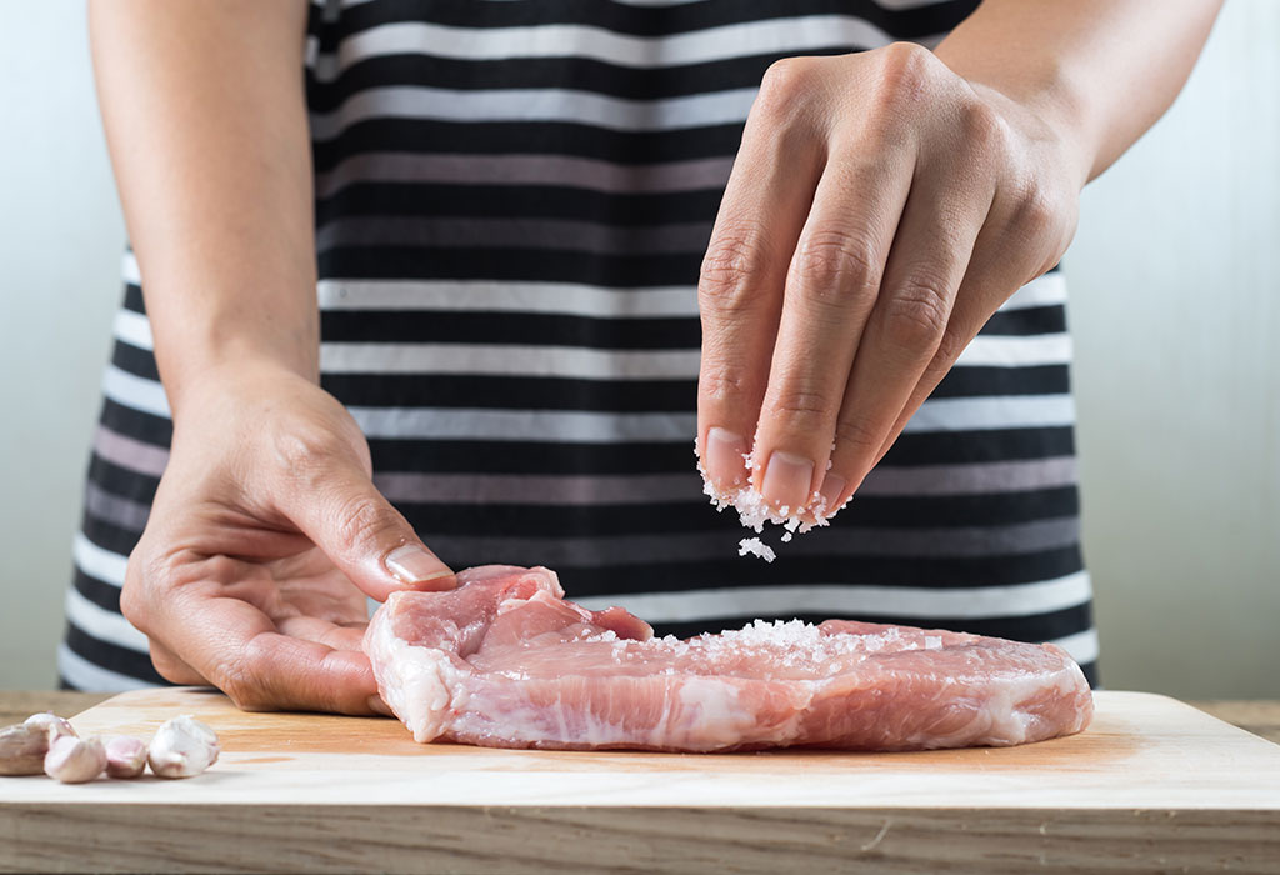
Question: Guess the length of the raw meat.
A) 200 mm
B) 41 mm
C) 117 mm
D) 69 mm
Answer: A

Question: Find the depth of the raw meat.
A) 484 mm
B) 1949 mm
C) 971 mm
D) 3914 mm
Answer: A

